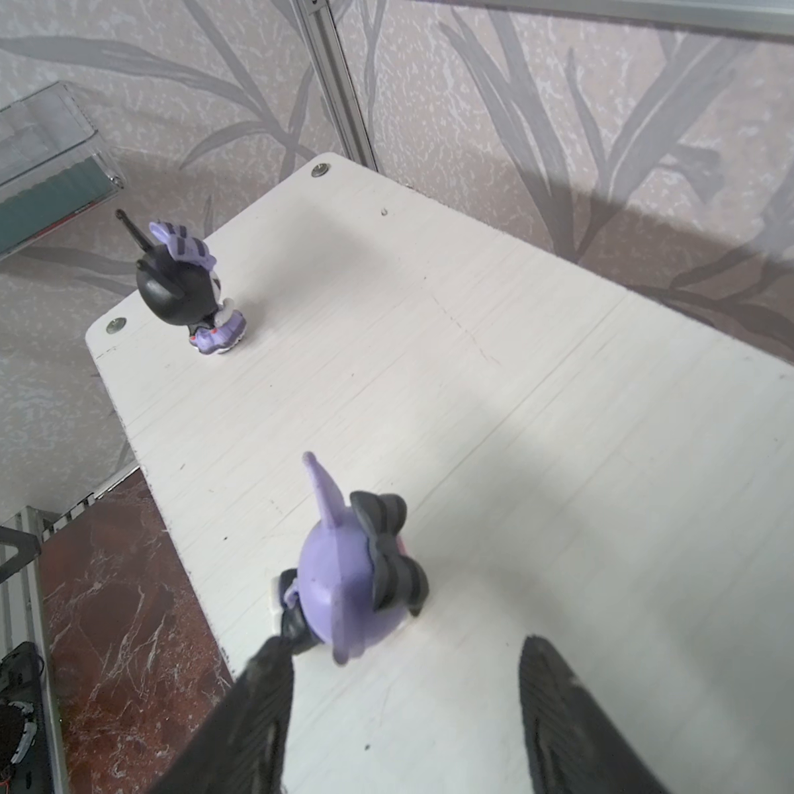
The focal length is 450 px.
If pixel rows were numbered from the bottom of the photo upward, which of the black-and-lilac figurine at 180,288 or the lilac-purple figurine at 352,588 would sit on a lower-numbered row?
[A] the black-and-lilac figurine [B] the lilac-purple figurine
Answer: B
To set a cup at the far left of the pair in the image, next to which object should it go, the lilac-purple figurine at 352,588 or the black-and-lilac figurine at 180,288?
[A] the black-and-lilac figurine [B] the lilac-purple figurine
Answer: A
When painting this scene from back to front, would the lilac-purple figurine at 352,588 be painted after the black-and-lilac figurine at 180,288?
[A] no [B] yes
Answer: B
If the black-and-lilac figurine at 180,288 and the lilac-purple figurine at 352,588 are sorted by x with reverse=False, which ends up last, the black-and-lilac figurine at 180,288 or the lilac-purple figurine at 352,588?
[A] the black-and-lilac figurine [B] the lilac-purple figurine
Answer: B
